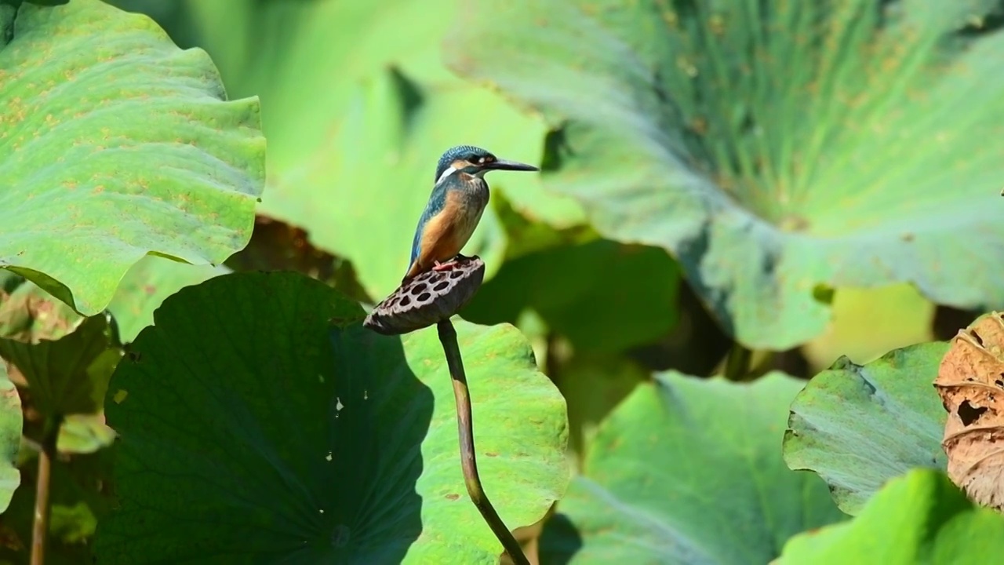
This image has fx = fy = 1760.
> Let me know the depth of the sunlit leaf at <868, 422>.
approx. 1.54 m
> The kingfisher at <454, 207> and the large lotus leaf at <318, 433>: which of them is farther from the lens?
the large lotus leaf
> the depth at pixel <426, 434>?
approx. 1.63 m
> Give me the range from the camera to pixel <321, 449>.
approx. 1.68 m
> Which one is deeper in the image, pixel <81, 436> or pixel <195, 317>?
pixel <81, 436>
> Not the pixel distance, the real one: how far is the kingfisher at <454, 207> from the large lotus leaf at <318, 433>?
approx. 0.38 m
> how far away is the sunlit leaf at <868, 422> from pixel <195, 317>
approx. 0.62 m
